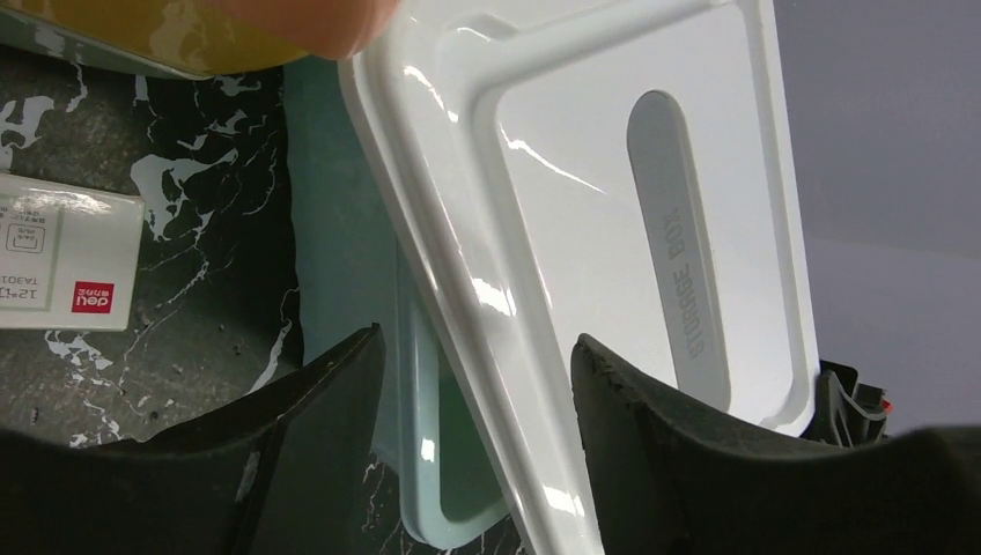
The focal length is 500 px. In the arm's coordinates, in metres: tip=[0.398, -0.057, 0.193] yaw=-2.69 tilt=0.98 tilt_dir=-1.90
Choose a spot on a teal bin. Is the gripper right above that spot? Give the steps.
Teal bin: pixel (359, 291)
Going straight down, the gripper lands at: (460, 337)
Gap right in the picture ≈ 0.017 m (measured parallel to the ground, though from here the point appears left of the landing spot)
Gap up in the picture ≈ -0.004 m
Picture right, in the arm's axes = (cos(yaw), sin(yaw)) = (cos(-2.69), sin(-2.69)) = (-0.900, -0.436)
Picture up, in the arm's axes = (-sin(yaw), cos(yaw)) = (0.436, -0.900)
Move = gap right × picture right + gap up × picture up = 0.017 × (-0.900, -0.436) + (-0.004) × (0.436, -0.900) = (-0.017, -0.004) m
Goal = tip + move = (0.398, -0.057) + (-0.017, -0.004) = (0.381, -0.061) m
Length of the move = √((-0.017)² + (-0.004)²) = 0.017 m
Lined up (within 0.02 m)? 0.017 < 0.02, so yes
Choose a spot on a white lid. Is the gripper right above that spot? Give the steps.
White lid: pixel (570, 121)
Going straight down, the gripper lands at: (460, 337)
Gap right in the picture ≈ 0.045 m
Gap up in the picture ≈ 0.065 m
Picture right, in the arm's axes = (cos(yaw), sin(yaw)) = (cos(-2.69), sin(-2.69)) = (-0.900, -0.436)
Picture up, in the arm's axes = (-sin(yaw), cos(yaw)) = (0.436, -0.900)
Move = gap right × picture right + gap up × picture up = 0.045 × (-0.900, -0.436) + 0.065 × (0.436, -0.900) = (-0.012, -0.078) m
Goal = tip + move = (0.398, -0.057) + (-0.012, -0.078) = (0.386, -0.135) m
Length of the move = √((-0.012)² + (-0.078)²) = 0.079 m
Lined up (within 0.02 m)? 0.079 ≥ 0.02, so no
